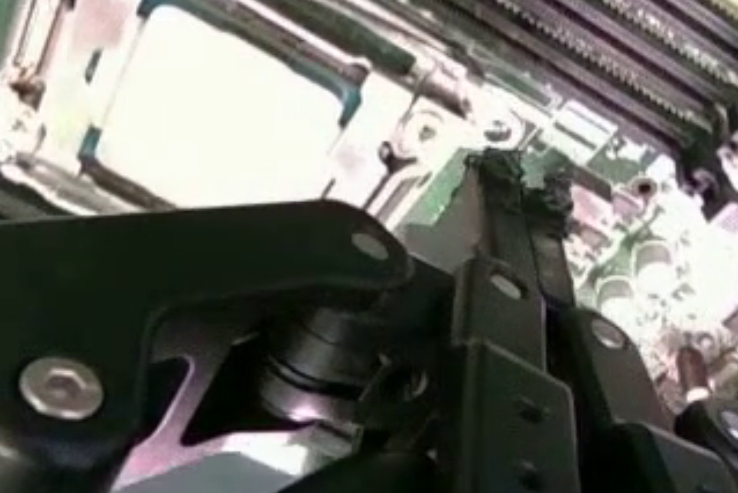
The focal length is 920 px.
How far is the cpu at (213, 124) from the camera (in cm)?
17.2
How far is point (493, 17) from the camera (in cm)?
15.9
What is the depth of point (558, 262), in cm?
14.5
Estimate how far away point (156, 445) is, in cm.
9.5
